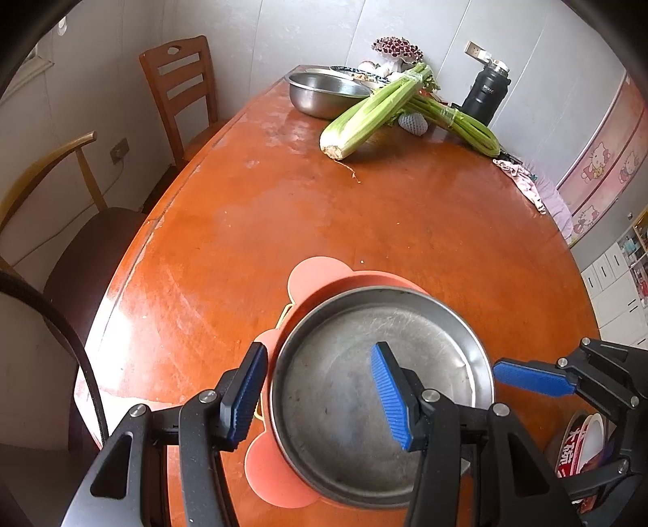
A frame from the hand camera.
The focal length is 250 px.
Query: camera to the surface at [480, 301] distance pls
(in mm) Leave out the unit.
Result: 230
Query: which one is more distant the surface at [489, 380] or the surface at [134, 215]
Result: surface at [134, 215]
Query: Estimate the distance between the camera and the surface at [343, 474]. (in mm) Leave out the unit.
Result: 102
